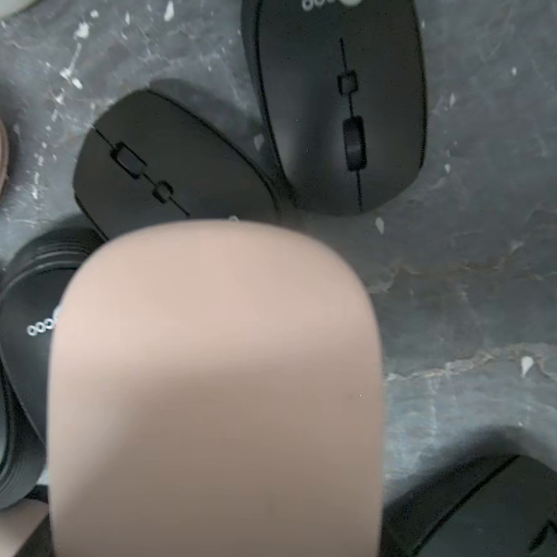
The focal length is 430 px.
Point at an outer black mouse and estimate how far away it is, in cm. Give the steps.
Position in the image: (158, 168)
Endpoints: (75, 168), (241, 153)
Size in the image = sqrt((241 - 75)^2 + (168 - 153)^2) = 167 px
Real size ≈ 6.6 cm
Distance = focal length * real size / size in the image = 430 * 6.6 / 167 = 17.0 cm
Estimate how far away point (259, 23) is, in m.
0.147
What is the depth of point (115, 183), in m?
0.162
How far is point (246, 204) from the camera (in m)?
0.150
